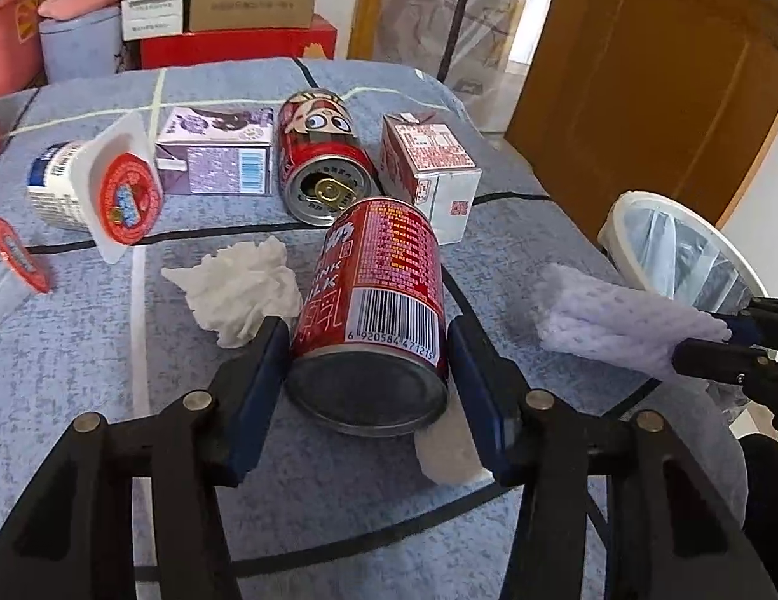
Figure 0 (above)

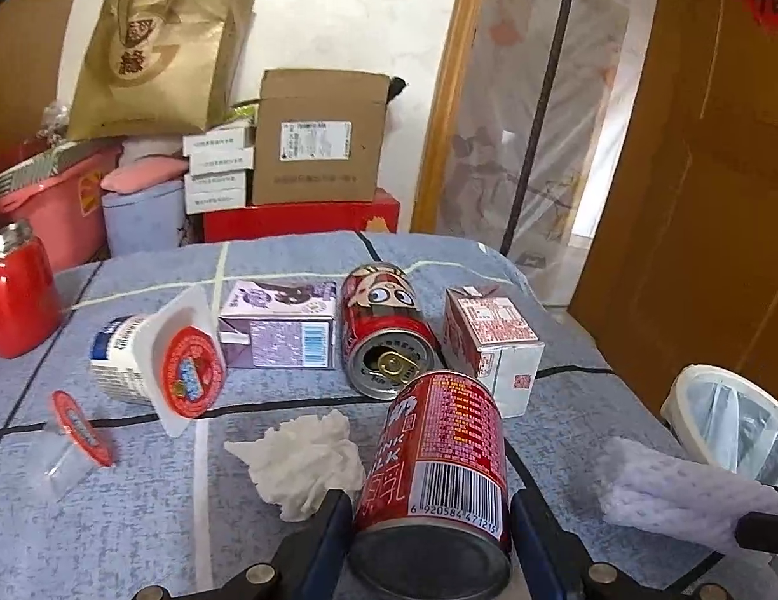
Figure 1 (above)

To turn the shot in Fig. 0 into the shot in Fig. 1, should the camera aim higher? Yes.
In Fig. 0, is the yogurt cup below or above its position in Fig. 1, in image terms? Above.
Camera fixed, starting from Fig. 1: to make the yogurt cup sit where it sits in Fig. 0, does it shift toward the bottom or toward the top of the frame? Toward the top.
